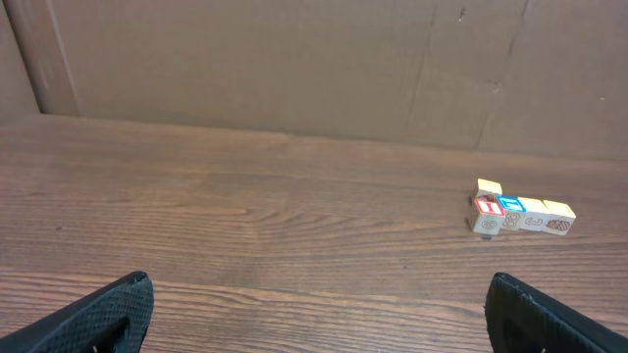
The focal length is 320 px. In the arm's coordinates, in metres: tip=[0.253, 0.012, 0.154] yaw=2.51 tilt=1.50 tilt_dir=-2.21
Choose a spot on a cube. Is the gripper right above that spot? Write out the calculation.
Cube: pixel (561, 219)
Spot straight below the gripper: below the image
Offset right in the image ≈ 0.321 m
Offset up in the image ≈ 0.249 m
Image right, in the arm's axes = (cos(yaw), sin(yaw)) = (cos(2.51), sin(2.51)) = (-0.807, 0.590)
Image up, in the arm's axes = (-sin(yaw), cos(yaw)) = (-0.590, -0.807)
Move = offset right × image right + offset up × image up = 0.321 × (-0.807, 0.590) + 0.249 × (-0.590, -0.807) = (-0.406, -0.012) m
New position = tip + move = (0.253, 0.012) + (-0.406, -0.012) = (-0.153, 0.000) m
Length of the move = √((-0.406)² + (-0.012)²) = 0.406 m
Lined up (within 0.02 m)? 0.406 ≥ 0.02, so no
